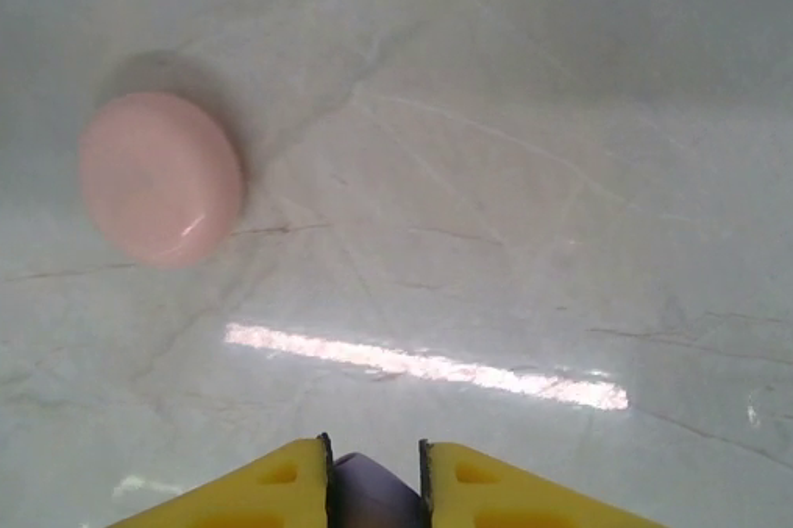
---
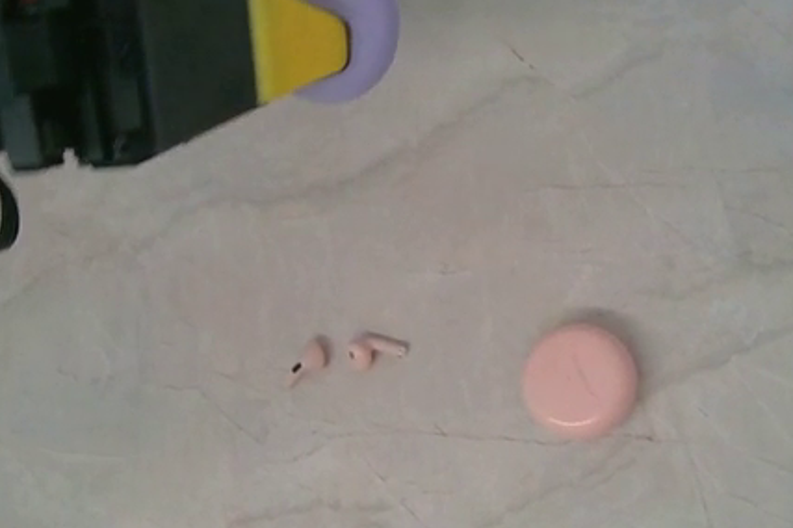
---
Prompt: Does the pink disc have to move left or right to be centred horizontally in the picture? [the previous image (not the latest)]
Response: right

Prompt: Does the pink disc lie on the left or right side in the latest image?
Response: right

